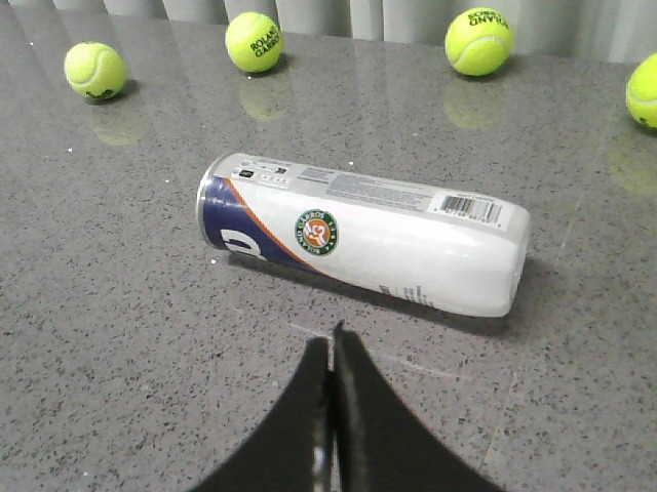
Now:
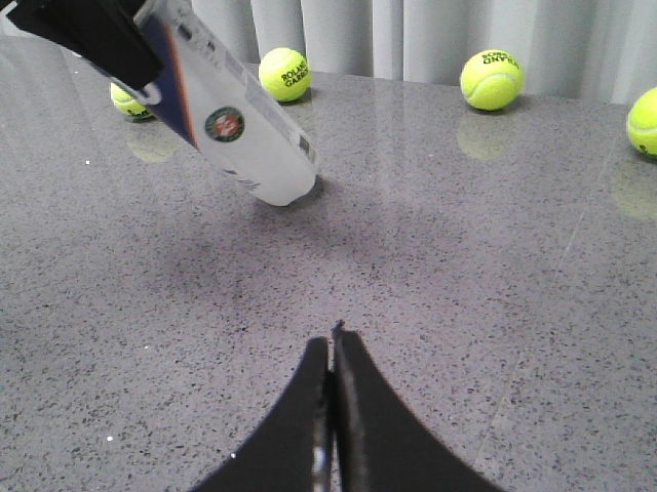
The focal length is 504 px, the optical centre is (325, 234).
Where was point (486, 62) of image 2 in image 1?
[472, 23]
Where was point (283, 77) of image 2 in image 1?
[252, 46]
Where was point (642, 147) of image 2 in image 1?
[642, 119]
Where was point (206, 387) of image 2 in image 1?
[180, 426]
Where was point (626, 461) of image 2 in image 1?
out of view
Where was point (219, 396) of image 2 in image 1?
[193, 436]
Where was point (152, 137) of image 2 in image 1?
[115, 122]
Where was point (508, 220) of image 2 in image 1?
hidden
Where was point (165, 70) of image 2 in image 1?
moved
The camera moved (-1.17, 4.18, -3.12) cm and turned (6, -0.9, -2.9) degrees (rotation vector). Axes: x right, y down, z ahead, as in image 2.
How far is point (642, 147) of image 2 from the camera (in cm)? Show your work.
Match in image 1: (642, 119)
Lens distortion: small
Without the rotation = (642, 119) rotated by (-6, 0.9, 2.9) degrees = (652, 189)
Shift in y = 189 - 147 = 42 px
Pixels from centre = 189 - 234 = -45 px
Depth = (focal length * move down - pixels from centre * move ahead) / shift = (504 * 4.18 - (-45) * (-3.12)) / 42 = (2106.72 - 140.4) / 42 = 1966.32 / 42 = 46.8 cm
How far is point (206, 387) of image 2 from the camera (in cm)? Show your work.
Match in image 1: (180, 426)
Lens distortion: small
Without the rotation = (180, 426) rotated by (-6, 0.9, 2.9) degrees = (171, 480)
Shift in y = 480 - 387 = 93 px
Pixels from centre = 480 - 234 = 246 px
Depth = (focal length * move down - pixels from centre * move ahead) / shift = (504 * 4.18 - 246 * (-3.12)) / 93 = (2106.72 - (-767.52)) / 93 = 2874.24 / 93 = 30.9 cm
